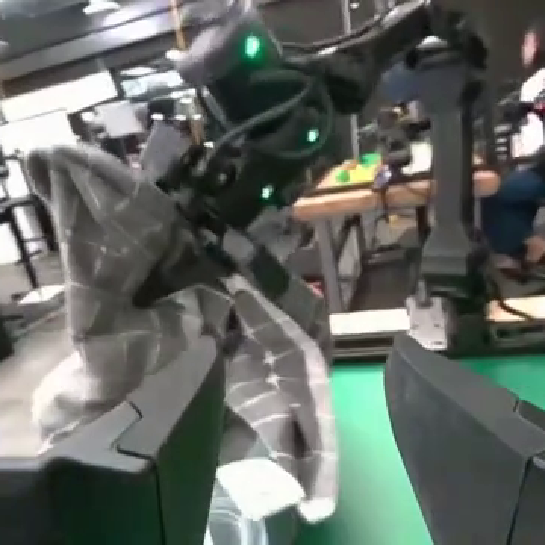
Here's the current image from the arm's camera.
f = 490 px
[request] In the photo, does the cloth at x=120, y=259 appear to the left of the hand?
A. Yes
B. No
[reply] A.
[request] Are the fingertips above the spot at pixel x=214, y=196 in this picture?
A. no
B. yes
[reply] A.
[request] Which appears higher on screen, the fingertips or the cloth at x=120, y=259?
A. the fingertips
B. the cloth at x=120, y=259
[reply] B.
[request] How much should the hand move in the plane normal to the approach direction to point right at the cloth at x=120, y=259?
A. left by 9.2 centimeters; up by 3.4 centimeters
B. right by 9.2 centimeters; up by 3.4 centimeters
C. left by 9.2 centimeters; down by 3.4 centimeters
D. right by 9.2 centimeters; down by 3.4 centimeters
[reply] C.
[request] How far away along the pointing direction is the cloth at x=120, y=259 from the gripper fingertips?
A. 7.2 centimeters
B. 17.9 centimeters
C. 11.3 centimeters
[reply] B.
